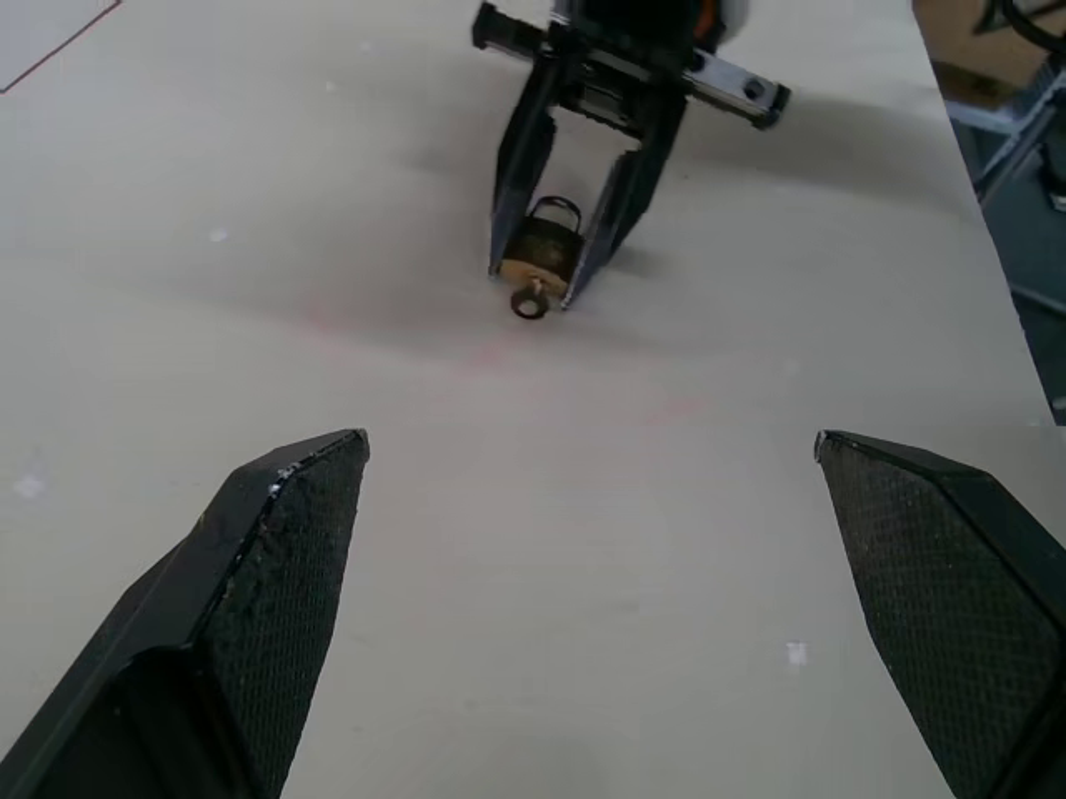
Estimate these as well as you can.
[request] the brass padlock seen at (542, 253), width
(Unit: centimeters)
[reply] 2.1 centimeters
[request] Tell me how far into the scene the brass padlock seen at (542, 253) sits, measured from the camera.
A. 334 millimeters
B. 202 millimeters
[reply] B.
